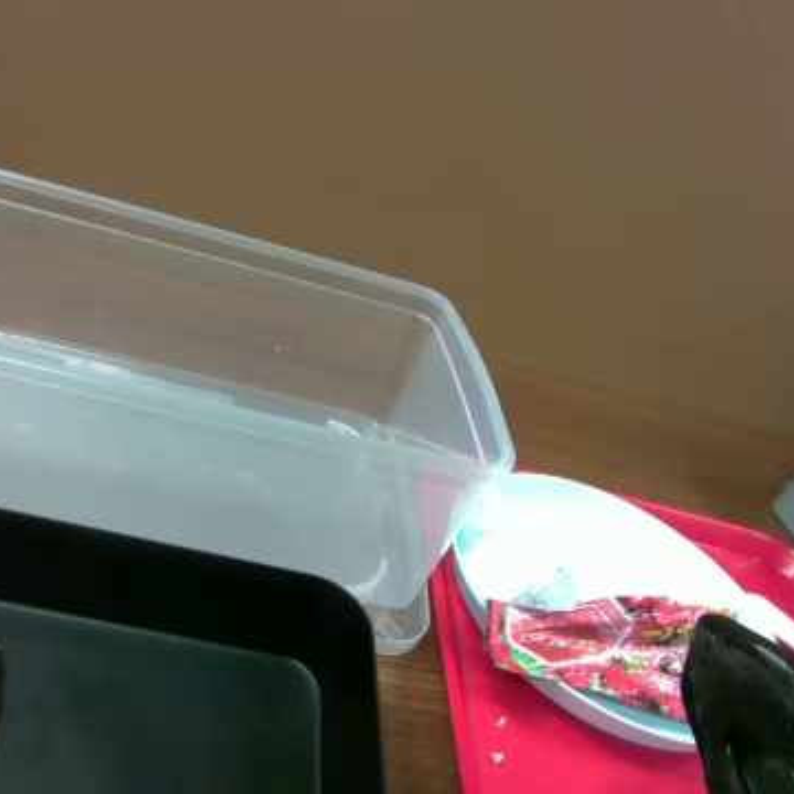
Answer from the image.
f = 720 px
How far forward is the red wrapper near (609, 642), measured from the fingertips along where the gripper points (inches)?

6.6 in

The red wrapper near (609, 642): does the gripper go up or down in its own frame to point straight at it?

down

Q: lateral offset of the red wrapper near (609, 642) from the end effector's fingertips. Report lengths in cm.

right by 12.0 cm

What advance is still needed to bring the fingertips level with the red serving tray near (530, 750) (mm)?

133 mm

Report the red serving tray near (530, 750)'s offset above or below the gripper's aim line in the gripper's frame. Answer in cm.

down by 19.2 cm

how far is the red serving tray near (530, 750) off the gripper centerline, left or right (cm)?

right by 7.9 cm

